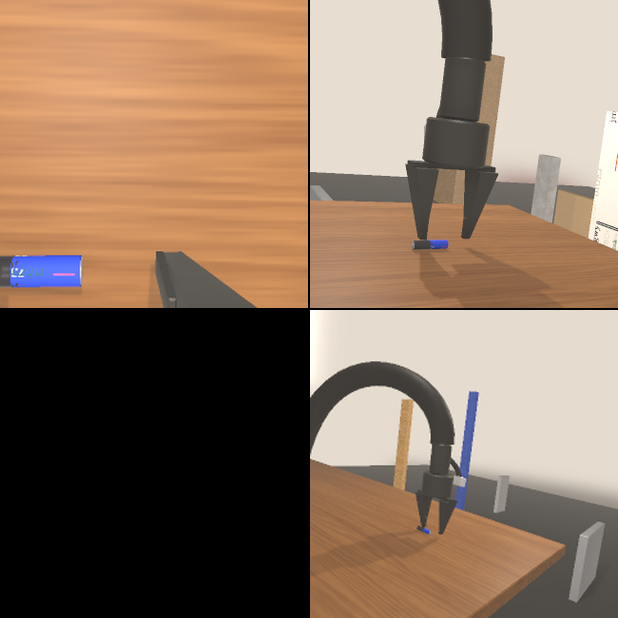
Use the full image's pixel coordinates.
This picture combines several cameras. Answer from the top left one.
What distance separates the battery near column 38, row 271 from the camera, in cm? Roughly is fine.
12 centimeters
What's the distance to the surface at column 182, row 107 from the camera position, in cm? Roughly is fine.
12 centimeters
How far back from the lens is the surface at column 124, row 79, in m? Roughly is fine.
0.12 meters
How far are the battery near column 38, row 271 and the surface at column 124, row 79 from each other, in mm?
69 millimeters
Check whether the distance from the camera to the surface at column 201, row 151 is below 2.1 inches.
No
